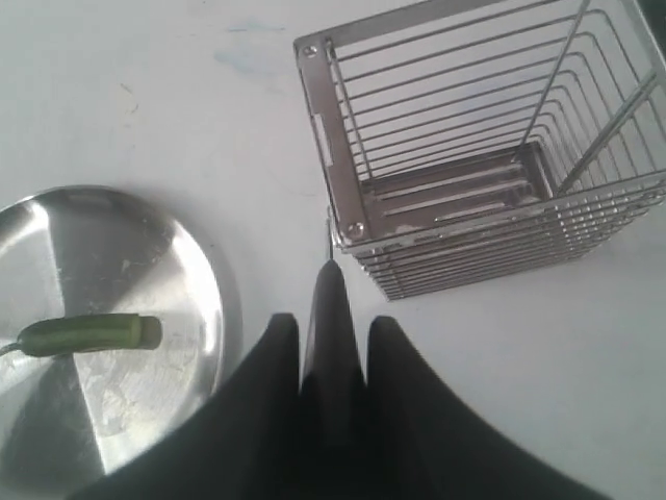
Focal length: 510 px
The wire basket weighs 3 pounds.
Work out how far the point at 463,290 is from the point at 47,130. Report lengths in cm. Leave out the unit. 41.2
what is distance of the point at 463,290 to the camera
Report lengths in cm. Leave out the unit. 40.6
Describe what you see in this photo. A dark gripper reaches over a white surface with a metal wire basket on the right and a round metal dish holding a long green object on the left.
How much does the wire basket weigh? The wire basket weighs 3 pounds.
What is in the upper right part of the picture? It is a metal wire basket or rack.
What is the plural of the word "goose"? The plural of "goose" is "geese".
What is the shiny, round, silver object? A metal plate or pan
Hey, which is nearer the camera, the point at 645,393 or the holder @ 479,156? point at 645,393
